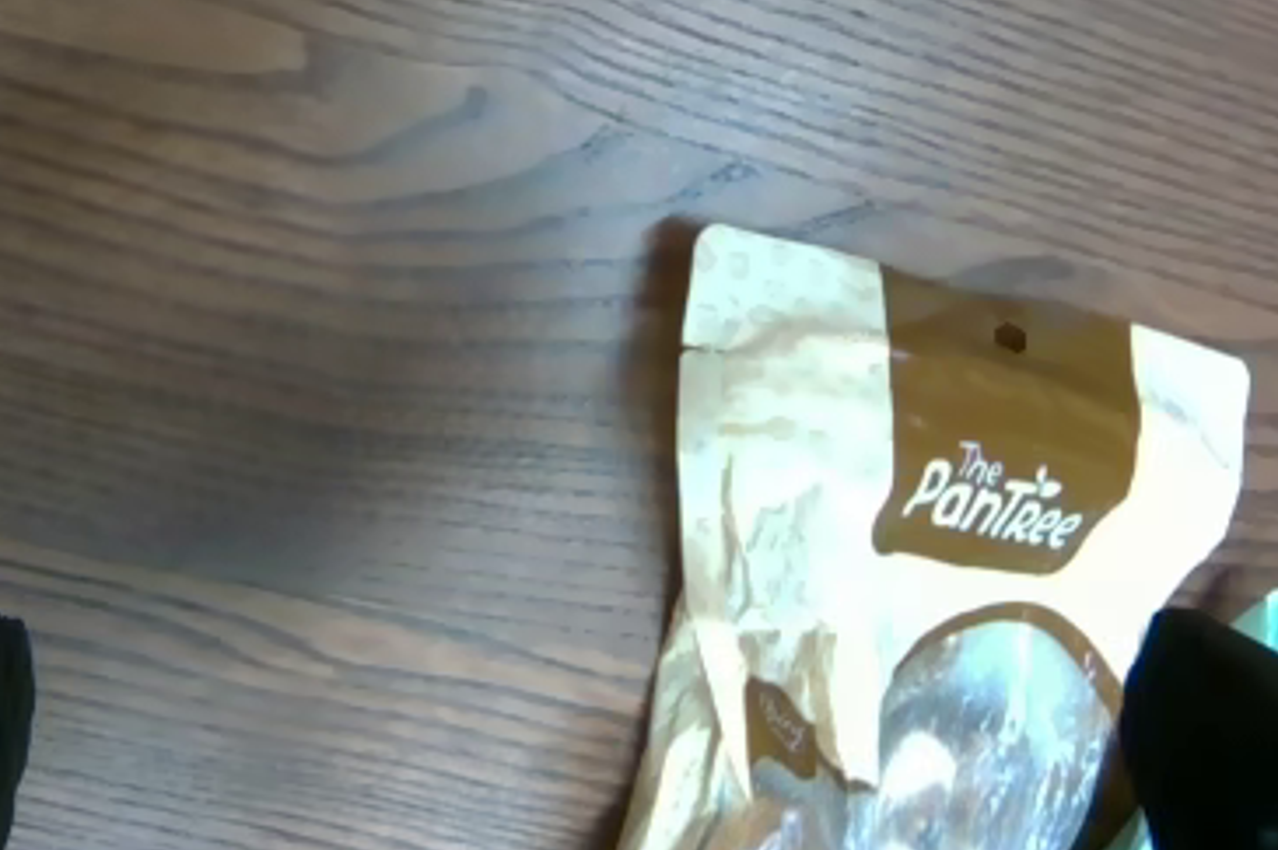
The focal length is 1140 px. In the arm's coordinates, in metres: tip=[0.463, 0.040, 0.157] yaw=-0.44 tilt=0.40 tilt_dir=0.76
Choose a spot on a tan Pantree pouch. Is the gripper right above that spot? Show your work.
Tan Pantree pouch: pixel (964, 452)
Where the gripper would land: (446, 349)
Error right in the image ~ 0.104 m
Error up in the image ~ -0.017 m
Image right, in the arm's axes = (cos(yaw), sin(yaw)) = (cos(-0.44), sin(-0.44)) = (0.905, -0.426)
Image up, in the arm's axes = (-sin(yaw), cos(yaw)) = (0.426, 0.905)
Move = error right * image right + error up * image up = 0.104 * (0.905, -0.426) + (-0.017) * (0.426, 0.905) = (0.087, -0.060) m
New position = tip + move = (0.463, 0.040) + (0.087, -0.060) = (0.550, -0.020) m
Length of the move = sqrt(0.087**2 + (-0.060)**2) = 0.106 m
Lined up (within 0.02 m)? 0.106 >= 0.02, so no
